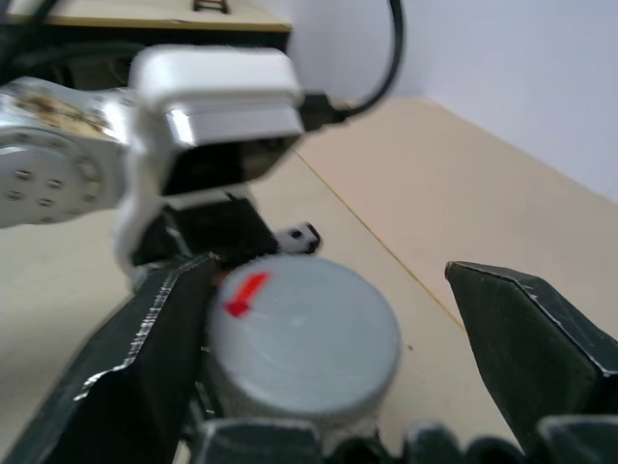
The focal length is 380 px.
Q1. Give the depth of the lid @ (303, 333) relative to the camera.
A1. Approximately 8.5 cm.

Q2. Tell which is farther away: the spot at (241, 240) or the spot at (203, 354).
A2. The spot at (241, 240).

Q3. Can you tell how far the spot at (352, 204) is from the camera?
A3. Approximately 47.3 cm.

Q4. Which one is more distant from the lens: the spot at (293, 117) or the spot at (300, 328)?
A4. The spot at (293, 117).

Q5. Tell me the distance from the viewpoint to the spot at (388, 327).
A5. Approximately 8.8 cm.

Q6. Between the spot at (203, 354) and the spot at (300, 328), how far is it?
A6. Approximately 2.2 cm.

